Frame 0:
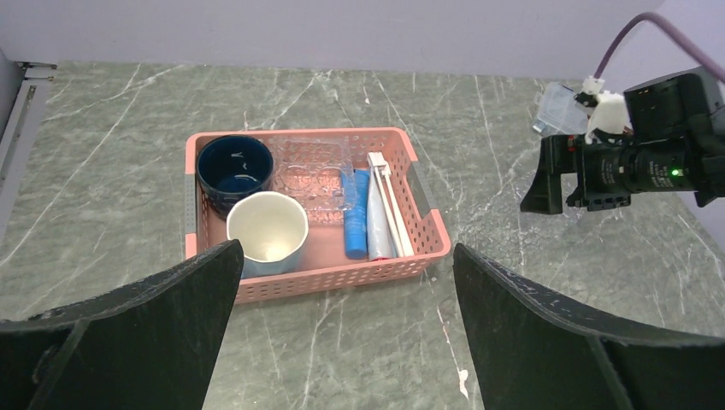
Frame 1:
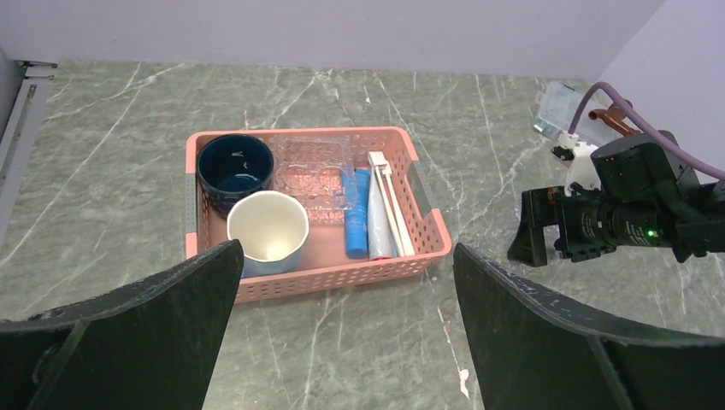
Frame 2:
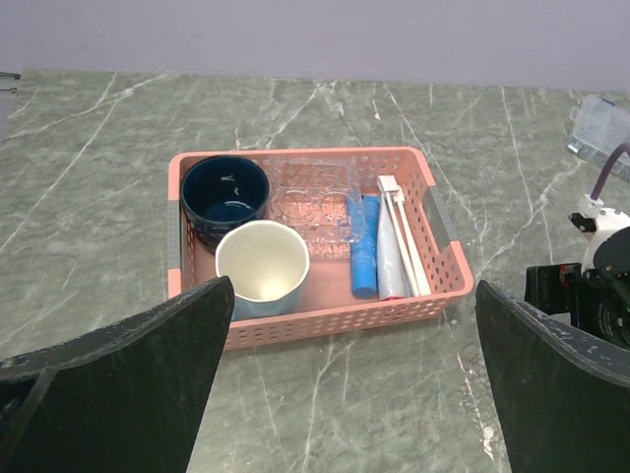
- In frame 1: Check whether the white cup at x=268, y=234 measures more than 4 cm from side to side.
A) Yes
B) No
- A) Yes
